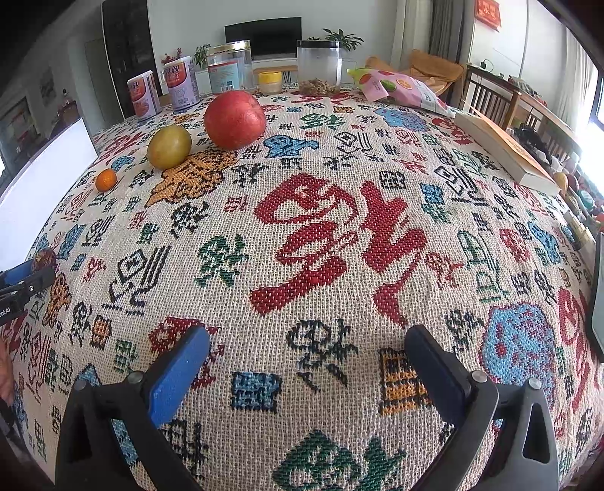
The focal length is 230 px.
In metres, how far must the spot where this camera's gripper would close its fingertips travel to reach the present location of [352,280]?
0.035

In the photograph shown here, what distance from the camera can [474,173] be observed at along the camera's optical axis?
0.208 metres

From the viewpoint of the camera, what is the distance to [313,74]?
0.329 metres

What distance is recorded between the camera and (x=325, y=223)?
0.157 m

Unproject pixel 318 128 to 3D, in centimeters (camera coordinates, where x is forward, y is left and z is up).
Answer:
(25.4, -1.6, 16.3)

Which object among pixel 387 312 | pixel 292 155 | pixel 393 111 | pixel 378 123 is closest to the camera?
pixel 387 312

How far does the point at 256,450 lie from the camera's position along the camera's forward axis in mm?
78

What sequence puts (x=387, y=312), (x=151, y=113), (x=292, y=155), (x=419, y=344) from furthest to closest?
(x=151, y=113)
(x=292, y=155)
(x=387, y=312)
(x=419, y=344)

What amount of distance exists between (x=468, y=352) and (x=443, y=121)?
0.408 m

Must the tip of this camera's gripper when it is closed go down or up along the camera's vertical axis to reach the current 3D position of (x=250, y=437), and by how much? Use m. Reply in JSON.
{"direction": "down", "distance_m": 0.045}

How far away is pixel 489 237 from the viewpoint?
14.9cm

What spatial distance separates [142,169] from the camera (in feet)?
0.721

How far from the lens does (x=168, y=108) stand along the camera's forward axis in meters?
0.400

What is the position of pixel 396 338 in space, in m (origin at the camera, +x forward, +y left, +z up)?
(0.109, -0.047, -0.041)

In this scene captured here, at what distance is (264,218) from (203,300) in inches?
2.78

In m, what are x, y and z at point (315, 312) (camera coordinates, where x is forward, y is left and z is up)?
(0.119, -0.005, -0.027)

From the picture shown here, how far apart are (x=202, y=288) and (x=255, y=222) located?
0.192ft

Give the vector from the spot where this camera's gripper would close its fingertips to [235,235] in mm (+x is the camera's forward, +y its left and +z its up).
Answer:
(21, 48, 53)

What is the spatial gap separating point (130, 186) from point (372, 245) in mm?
257

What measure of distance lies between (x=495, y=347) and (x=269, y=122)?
0.335 metres

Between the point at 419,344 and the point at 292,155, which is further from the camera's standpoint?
the point at 292,155

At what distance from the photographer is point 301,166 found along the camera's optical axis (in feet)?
0.616

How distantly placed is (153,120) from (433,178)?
523 millimetres

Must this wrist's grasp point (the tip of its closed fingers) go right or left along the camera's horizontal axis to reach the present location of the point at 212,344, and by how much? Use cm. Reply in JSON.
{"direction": "left", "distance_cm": 5.0}

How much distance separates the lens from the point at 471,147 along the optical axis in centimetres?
25.5

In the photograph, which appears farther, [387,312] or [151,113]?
[151,113]
